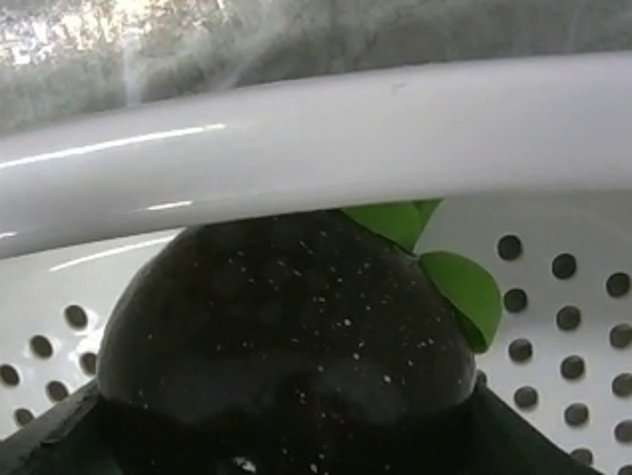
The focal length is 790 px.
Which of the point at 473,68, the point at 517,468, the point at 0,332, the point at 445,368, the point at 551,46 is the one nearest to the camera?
the point at 473,68

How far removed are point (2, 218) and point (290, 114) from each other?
0.031 meters

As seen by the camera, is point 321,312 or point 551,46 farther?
point 551,46

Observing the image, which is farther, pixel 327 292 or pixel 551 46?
pixel 551 46

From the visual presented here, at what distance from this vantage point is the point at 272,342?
0.110 meters

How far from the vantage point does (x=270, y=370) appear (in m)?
0.109

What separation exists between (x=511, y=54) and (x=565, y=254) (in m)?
0.042

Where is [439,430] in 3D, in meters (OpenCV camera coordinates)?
(0.019, 0.029, 0.117)

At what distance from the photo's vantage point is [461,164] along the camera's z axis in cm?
7.4

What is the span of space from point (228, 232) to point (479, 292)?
4.2cm

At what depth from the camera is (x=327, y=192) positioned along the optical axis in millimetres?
76

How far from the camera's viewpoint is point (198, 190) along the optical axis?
0.077 m

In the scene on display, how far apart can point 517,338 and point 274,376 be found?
0.253ft

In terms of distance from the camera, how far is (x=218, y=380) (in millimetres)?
111

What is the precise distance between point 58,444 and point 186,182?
0.164 ft

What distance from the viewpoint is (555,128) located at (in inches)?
2.87

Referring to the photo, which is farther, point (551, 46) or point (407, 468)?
point (551, 46)

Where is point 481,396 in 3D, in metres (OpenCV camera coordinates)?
(0.028, 0.027, 0.130)

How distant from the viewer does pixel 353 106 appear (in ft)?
0.244

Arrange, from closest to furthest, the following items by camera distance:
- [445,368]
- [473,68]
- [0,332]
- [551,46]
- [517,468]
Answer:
[473,68], [517,468], [445,368], [551,46], [0,332]

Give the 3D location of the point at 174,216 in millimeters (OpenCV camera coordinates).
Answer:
(-14, -2, 79)

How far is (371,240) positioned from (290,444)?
0.035 m

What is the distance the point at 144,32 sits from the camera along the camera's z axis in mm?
161
